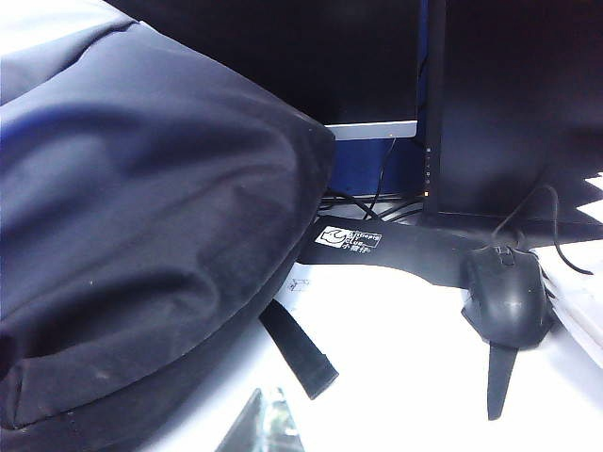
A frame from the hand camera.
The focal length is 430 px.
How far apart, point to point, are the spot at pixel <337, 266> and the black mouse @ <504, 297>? It's about 16.2 cm.
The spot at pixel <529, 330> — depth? Roughly 33.2 cm.
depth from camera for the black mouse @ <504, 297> Maybe 35.5 cm.
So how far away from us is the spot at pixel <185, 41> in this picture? It's 41.2 cm away.
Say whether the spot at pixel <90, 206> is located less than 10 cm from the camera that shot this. No
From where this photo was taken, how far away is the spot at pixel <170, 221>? Close to 26.5 cm.
